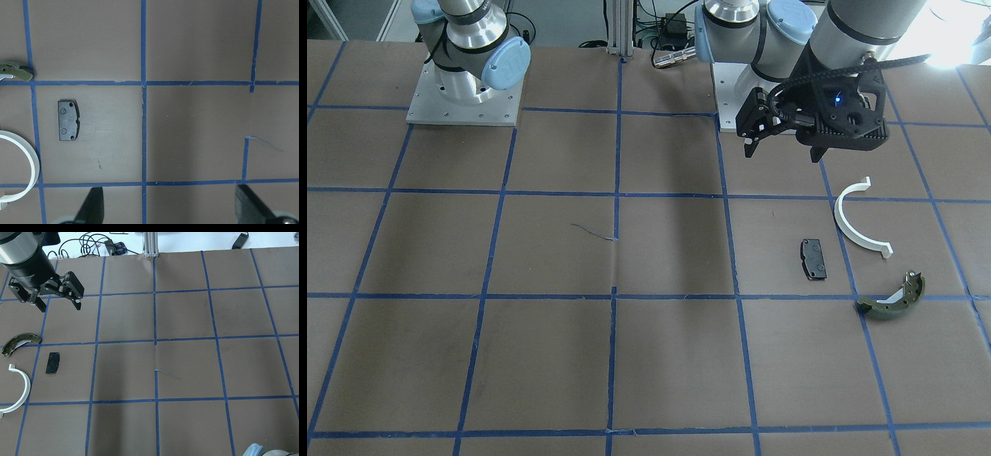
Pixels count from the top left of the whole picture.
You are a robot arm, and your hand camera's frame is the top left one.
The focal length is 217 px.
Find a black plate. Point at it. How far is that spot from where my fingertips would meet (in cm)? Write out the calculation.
Where the fingertips would meet: at (167, 190), depth ≈ 16.0 cm
Black plate: at (68, 119), depth ≈ 47.4 cm
Ahead = object depth - fingertip depth = 47.4 - 16.0 = 31.4 cm
Right of the fingertips ≈ -19.1 cm
Down from the fingertips ≈ -4.2 cm
Distance = √(ahead² + right² + down²) = √(31.4² + (-19.1)² + (-4.2)²) = 37.0 cm
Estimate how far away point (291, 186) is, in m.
0.533
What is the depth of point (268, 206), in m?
0.541
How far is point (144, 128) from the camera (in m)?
0.493
